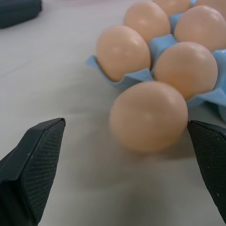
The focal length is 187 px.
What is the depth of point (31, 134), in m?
0.073
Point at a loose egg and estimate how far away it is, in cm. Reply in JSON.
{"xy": [148, 116], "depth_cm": 9.0}
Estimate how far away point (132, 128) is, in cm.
9.3
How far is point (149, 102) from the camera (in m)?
0.092
